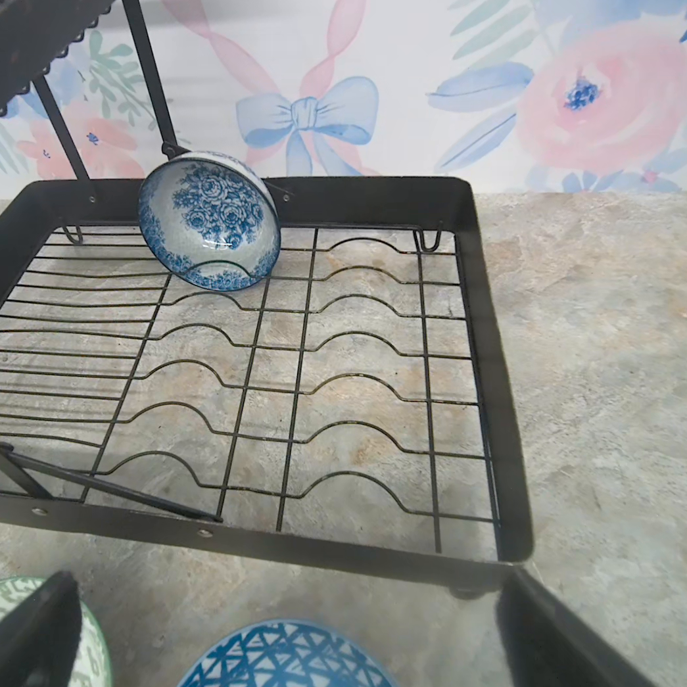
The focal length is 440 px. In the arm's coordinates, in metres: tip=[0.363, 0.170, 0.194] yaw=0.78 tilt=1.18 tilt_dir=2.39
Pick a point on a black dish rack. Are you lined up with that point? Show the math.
Black dish rack: pixel (41, 334)
Where the gripper would land if it went straight down: (315, 680)
Offset right in the image ≈ -0.237 m
Offset up in the image ≈ 0.248 m
Image right, in the arm's axes = (cos(yaw), sin(yaw)) = (cos(0.78), sin(0.78)) = (0.711, 0.703)
Image up, in the arm's axes = (-sin(yaw), cos(yaw)) = (-0.703, 0.711)
Move = offset right × image right + offset up × image up = -0.237 × (0.711, 0.703) + 0.248 × (-0.703, 0.711) = (-0.343, 0.010) m
Goal = tip + move = (0.363, 0.170) + (-0.343, 0.010) = (0.020, 0.180) m
Length of the move = √((-0.343)² + 0.010²) = 0.343 m
Lined up (within 0.02 m)? 0.343 ≥ 0.02, so no
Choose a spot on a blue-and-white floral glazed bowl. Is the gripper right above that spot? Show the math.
Blue-and-white floral glazed bowl: pixel (207, 208)
Where the gripper would land if it went straight down: (315, 680)
Offset right in the image ≈ -0.080 m
Offset up in the image ≈ 0.323 m
Image right, in the arm's axes = (cos(yaw), sin(yaw)) = (cos(0.78), sin(0.78)) = (0.711, 0.703)
Image up, in the arm's axes = (-sin(yaw), cos(yaw)) = (-0.703, 0.711)
Move = offset right × image right + offset up × image up = -0.080 × (0.711, 0.703) + 0.323 × (-0.703, 0.711) = (-0.284, 0.173) m
Goal = tip + move = (0.363, 0.170) + (-0.284, 0.173) = (0.079, 0.343) m
Length of the move = √((-0.284)² + 0.173²) = 0.333 m
Lined up (within 0.02 m)? 0.333 ≥ 0.02, so no
